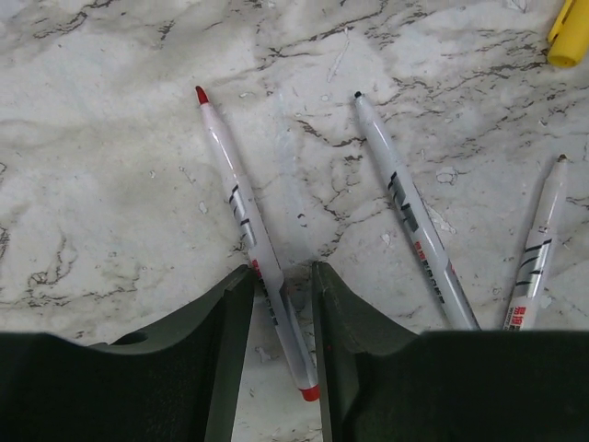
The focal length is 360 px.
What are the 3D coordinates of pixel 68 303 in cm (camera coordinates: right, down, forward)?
(-9.9, 3.4, 15.4)

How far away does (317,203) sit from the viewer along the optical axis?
147mm

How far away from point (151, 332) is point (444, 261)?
0.118 metres

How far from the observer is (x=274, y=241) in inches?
5.91

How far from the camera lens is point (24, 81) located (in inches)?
5.32

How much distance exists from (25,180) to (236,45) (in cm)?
10.0

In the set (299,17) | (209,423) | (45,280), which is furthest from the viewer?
(45,280)

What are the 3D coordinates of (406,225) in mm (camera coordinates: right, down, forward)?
(44, 0, 148)

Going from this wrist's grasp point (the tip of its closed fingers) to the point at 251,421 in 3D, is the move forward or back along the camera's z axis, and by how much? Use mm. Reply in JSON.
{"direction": "forward", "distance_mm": 19}

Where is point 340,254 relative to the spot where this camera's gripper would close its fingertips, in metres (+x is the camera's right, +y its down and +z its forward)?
(0.025, -0.006, 0.002)

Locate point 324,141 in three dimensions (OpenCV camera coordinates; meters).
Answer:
(0.010, -0.033, 0.142)

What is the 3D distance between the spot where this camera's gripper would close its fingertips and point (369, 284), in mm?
39

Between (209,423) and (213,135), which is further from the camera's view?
(213,135)

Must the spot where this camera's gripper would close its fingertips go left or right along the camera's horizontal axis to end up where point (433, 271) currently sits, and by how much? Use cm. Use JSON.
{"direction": "right", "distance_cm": 6.4}

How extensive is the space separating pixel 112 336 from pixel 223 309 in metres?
0.093

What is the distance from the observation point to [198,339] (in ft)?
0.245

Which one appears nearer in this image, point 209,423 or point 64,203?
point 209,423

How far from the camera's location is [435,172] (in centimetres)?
14.5

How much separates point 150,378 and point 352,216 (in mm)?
111

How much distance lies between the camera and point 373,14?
132 millimetres

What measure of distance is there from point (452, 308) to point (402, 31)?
0.371ft

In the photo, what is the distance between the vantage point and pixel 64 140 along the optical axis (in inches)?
5.51

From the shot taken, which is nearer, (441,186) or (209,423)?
(209,423)

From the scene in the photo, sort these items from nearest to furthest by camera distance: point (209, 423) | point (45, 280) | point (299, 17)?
point (209, 423) → point (299, 17) → point (45, 280)

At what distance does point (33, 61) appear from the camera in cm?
13.4

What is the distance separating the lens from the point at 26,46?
13.3 cm

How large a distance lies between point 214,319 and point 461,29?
0.134m
